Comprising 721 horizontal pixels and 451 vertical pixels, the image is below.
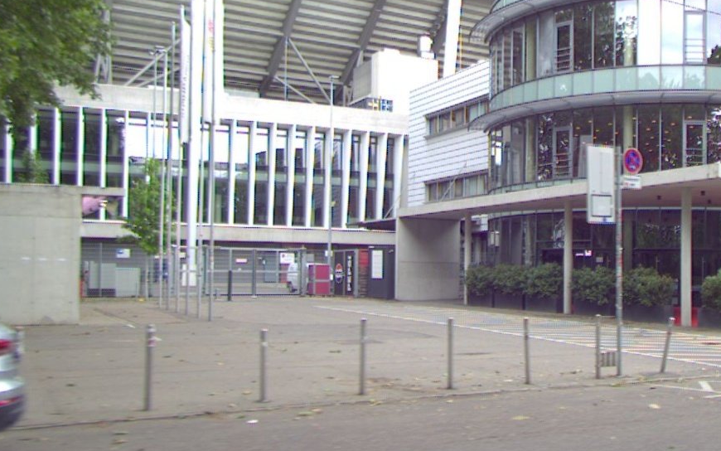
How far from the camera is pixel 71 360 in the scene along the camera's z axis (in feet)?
45.9

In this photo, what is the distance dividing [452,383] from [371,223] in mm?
47033

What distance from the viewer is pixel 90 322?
70.4ft

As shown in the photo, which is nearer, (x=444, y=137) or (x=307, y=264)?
(x=307, y=264)

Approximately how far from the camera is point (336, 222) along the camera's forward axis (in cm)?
6712

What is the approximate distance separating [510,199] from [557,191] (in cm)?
355

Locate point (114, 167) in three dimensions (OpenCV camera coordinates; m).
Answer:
(-17.82, -4.04, 62.34)

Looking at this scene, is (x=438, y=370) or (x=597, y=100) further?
(x=597, y=100)

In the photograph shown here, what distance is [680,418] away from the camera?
329 inches

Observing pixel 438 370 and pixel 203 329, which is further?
pixel 203 329

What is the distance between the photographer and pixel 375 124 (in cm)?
6727

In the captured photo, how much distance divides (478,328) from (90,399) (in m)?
11.6

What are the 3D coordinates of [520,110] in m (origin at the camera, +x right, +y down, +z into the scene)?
(7.48, -5.13, 37.63)

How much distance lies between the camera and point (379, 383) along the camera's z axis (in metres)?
11.8

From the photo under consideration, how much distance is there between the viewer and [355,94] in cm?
7667

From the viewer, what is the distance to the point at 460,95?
53.5m

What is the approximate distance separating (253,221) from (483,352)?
50509 mm

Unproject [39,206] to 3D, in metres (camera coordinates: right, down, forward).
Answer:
(-8.21, -0.47, 22.13)

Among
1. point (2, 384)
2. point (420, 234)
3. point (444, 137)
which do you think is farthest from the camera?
point (444, 137)

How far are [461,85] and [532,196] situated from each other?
2386 centimetres

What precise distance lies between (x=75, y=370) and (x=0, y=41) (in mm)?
8904

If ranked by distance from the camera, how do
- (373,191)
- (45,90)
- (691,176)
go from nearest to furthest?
(691,176)
(45,90)
(373,191)

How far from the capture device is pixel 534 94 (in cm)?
3539
